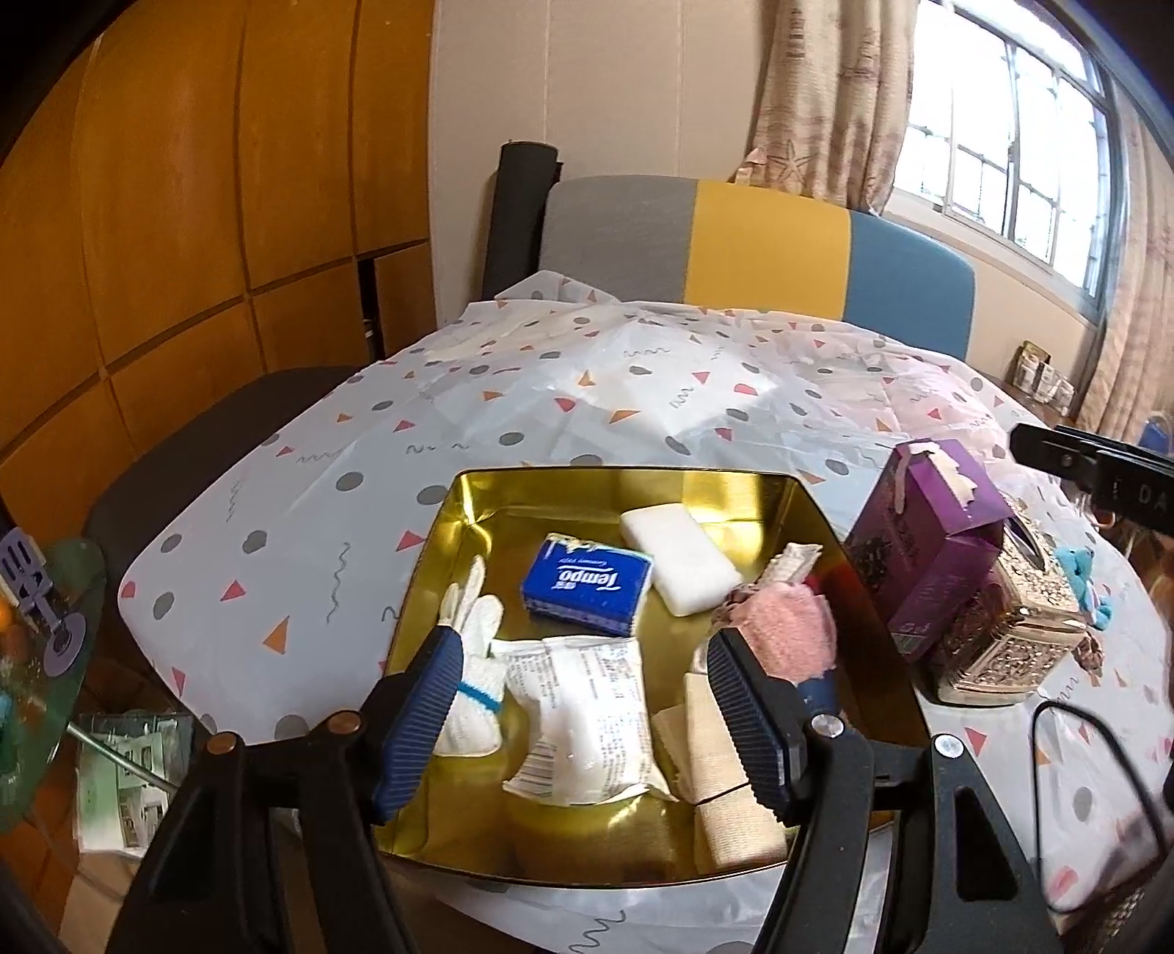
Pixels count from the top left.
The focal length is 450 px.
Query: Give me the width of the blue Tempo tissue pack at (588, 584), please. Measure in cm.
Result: about 7.4 centimeters
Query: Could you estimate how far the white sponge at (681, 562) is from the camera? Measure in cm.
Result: about 30.2 centimeters
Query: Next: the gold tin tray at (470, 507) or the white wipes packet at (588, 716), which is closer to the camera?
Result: the white wipes packet
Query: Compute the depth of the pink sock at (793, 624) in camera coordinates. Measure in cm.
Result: about 19.2 centimeters
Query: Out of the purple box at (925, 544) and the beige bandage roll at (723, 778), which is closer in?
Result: the beige bandage roll
